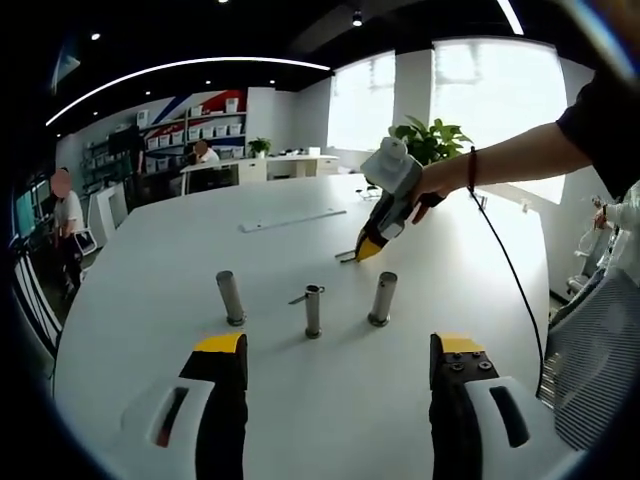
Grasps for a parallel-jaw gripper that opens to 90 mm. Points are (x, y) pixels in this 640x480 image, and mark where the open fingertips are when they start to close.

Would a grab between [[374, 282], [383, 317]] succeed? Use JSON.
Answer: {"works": true}

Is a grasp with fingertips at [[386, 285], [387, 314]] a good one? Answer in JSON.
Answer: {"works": true}

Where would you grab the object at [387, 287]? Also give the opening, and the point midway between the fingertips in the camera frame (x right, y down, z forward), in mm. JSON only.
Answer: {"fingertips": [[363, 298], [402, 297]], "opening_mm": 46, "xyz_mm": [56, 61, 228]}

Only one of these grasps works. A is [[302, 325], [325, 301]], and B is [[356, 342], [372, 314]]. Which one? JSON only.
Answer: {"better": "A", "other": "misses"}

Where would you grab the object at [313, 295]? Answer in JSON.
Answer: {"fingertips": [[288, 310], [336, 313]]}

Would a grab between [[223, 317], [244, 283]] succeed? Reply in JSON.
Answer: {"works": true}

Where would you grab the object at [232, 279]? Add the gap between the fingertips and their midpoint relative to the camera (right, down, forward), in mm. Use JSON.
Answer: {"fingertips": [[213, 302], [247, 293]], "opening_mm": 42, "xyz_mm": [-114, 60, 210]}

